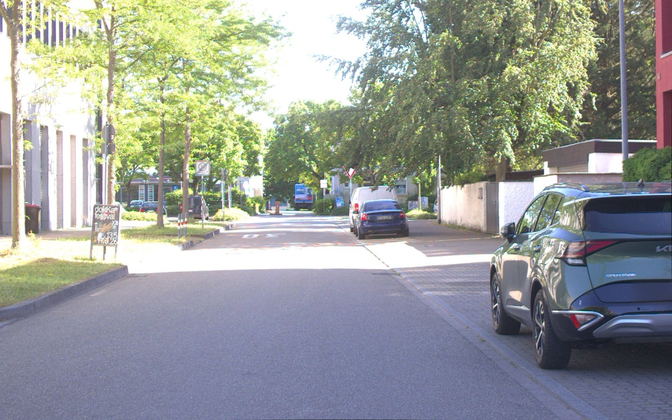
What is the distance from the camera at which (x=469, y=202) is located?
4921 centimetres

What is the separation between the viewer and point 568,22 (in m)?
39.1

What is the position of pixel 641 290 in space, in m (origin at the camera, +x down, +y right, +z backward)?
(0.69, 2.51, -9.77)

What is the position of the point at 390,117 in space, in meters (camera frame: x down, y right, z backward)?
(-2.97, 1.91, -40.71)

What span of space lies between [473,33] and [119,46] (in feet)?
43.7

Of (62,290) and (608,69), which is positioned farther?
(608,69)

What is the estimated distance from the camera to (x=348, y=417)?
824 centimetres

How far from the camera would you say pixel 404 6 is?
42.1 m

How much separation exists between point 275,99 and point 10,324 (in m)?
47.5

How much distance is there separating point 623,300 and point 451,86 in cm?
3082

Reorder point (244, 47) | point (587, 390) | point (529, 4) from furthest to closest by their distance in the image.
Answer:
point (244, 47) > point (529, 4) > point (587, 390)

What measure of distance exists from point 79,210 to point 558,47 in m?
22.3

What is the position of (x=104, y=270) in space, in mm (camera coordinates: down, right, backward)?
(1203, -4287, -22444)

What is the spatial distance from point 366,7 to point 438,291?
26.1 metres

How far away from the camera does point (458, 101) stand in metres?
39.0

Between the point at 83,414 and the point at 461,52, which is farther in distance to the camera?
the point at 461,52

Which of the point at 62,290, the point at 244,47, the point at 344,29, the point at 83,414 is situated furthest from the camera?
the point at 244,47

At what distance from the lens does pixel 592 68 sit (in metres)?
37.0

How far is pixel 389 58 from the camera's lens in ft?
125

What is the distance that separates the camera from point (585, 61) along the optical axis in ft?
122

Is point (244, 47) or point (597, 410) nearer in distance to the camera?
point (597, 410)

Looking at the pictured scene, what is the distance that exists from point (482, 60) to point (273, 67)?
762 inches

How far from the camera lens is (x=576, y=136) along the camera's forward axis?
135 ft
